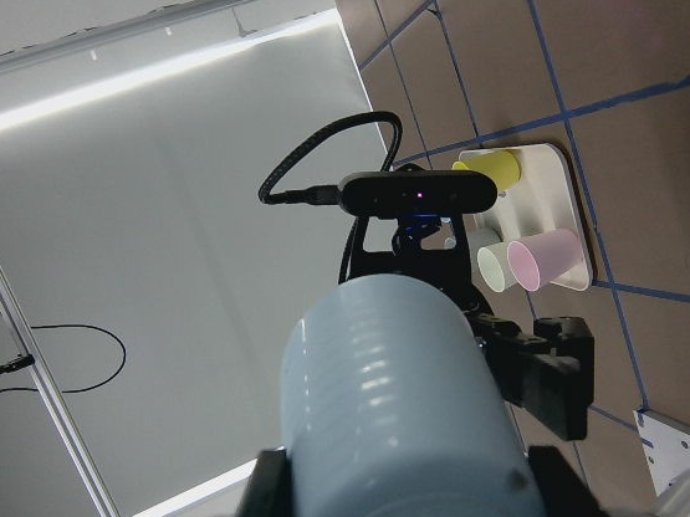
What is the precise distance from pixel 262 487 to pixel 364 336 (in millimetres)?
53

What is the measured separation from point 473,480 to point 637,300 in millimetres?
709

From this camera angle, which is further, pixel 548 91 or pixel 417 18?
pixel 417 18

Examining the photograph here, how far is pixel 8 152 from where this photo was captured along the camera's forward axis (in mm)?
2122

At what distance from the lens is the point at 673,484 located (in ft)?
2.448

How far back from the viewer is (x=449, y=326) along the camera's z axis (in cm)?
17.6

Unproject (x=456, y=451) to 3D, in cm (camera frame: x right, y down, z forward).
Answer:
(2.5, 4.3, 12.6)

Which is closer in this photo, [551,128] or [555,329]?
[555,329]

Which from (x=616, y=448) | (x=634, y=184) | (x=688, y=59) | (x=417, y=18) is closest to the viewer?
(x=688, y=59)

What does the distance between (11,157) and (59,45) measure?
97.7 cm

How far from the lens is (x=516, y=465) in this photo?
0.127 meters

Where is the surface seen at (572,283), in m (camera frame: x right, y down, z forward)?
(0.340, 0.038, 0.853)

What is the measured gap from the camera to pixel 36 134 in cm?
212.8

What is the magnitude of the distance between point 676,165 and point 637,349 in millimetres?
293

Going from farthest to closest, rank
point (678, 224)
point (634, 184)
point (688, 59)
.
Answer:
point (634, 184), point (678, 224), point (688, 59)

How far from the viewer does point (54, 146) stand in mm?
2147

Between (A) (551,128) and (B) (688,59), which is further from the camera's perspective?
(A) (551,128)

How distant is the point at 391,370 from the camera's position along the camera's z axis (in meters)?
0.151

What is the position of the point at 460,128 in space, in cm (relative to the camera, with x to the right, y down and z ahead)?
(20.4, -22.9, 101.6)

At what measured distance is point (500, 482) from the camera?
0.123 metres

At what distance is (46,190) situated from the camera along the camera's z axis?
2.174m

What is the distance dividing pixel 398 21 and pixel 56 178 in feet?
5.234

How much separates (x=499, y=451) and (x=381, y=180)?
0.208 meters
